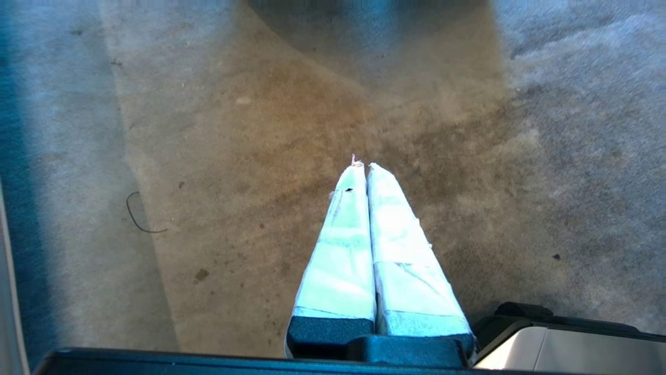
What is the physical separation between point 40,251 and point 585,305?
1028 mm

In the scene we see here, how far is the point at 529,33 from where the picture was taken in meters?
0.732

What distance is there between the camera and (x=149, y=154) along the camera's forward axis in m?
0.658

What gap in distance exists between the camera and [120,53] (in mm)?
695

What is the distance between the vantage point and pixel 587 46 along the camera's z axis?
2.394 feet

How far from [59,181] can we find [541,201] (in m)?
0.945

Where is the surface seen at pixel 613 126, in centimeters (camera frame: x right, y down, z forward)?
(59.4, -14.1, 69.7)

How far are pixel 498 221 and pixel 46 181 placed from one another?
0.879m

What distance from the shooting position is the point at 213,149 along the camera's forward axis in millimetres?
665

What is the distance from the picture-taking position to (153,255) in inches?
24.56

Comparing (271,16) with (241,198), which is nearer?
(241,198)

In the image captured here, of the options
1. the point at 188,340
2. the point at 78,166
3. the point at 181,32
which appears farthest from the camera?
the point at 181,32

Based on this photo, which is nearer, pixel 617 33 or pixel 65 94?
pixel 65 94

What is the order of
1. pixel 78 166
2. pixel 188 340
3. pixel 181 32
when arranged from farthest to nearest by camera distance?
pixel 181 32 > pixel 78 166 > pixel 188 340

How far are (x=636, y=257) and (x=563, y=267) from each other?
0.493 ft

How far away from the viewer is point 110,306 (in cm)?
60.7

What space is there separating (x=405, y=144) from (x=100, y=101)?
2.035 feet

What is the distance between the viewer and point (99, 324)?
1.973 ft

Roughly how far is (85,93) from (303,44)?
453 millimetres

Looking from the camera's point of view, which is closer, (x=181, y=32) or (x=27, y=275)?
(x=27, y=275)

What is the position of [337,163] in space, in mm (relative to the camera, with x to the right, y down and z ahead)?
(13, -59, 667)

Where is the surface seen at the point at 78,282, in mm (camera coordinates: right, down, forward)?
(-461, 162, 613)

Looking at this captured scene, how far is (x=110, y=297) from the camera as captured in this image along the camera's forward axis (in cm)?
61.0
